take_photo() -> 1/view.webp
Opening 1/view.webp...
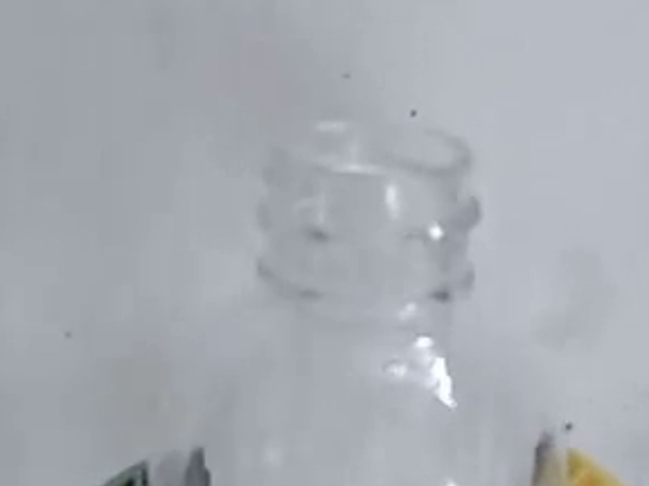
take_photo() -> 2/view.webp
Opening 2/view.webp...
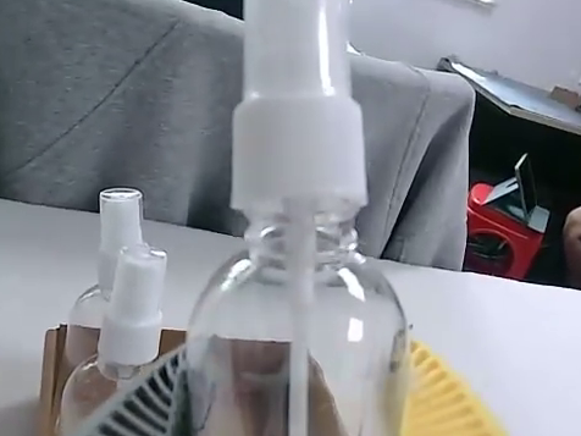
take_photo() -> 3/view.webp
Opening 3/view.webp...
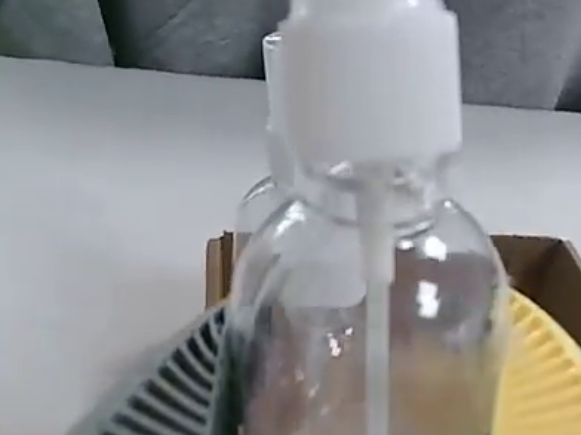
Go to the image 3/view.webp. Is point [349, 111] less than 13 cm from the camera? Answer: Yep
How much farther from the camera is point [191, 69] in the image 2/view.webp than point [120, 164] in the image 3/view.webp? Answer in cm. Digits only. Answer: 9.6
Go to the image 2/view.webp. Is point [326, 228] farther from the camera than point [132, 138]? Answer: Nope
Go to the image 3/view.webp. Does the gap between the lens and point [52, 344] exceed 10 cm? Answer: Yep
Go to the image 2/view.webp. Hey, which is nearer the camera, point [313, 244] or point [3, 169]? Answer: point [313, 244]
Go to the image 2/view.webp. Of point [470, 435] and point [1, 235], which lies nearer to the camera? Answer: point [470, 435]
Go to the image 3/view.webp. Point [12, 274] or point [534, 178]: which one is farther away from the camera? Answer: point [534, 178]
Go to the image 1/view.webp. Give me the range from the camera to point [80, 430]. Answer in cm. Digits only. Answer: 16.2
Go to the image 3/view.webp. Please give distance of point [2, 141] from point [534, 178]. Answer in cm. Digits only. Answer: 31.7
